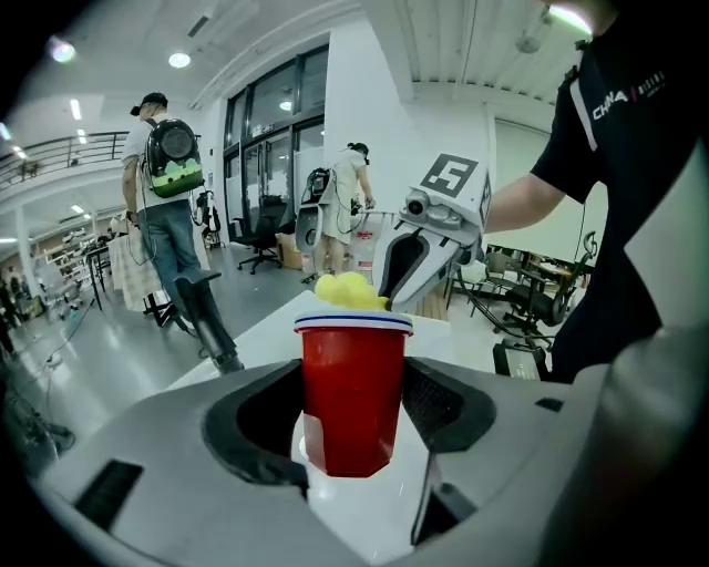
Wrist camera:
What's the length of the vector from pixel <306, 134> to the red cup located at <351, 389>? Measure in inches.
I get 154.0 in.
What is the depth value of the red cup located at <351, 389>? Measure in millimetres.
67 mm.
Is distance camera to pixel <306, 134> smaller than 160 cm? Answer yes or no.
No
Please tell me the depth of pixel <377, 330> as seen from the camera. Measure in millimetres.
Around 73 mm.
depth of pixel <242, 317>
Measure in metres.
Around 1.186 m.
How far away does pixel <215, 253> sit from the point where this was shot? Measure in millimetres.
About 3098 mm from the camera.
